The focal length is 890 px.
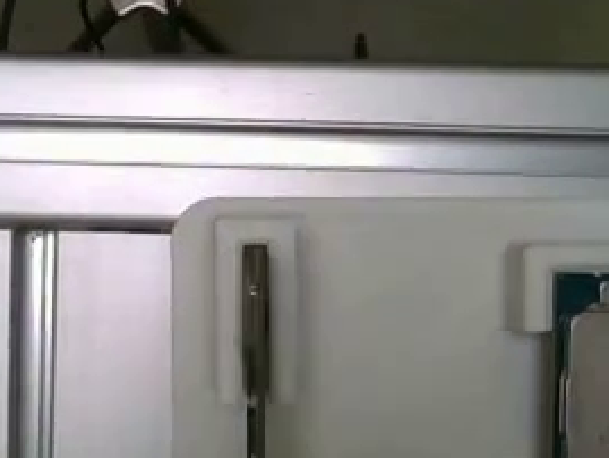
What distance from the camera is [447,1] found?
108.0 centimetres

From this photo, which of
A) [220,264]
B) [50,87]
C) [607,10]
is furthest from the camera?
[607,10]

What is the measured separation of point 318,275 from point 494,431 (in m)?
0.050

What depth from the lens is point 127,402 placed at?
0.192 metres

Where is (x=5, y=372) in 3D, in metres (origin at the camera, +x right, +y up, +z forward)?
(-0.066, -0.032, 0.190)

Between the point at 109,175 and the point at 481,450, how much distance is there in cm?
9.9

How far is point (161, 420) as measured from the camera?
19.3 cm

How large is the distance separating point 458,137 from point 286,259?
0.179 feet

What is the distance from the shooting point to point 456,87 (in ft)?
0.670

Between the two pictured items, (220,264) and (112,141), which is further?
(112,141)

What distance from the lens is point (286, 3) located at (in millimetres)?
1057

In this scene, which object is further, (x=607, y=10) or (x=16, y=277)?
(x=607, y=10)

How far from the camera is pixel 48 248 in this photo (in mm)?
193

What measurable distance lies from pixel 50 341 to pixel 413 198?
0.085 m

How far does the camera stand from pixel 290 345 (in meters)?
0.175

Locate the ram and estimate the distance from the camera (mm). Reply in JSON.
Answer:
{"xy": [254, 395], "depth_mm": 171}

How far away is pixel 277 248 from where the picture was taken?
0.174m

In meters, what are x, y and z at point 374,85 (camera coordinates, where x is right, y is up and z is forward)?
(0.015, 0.032, 0.202)
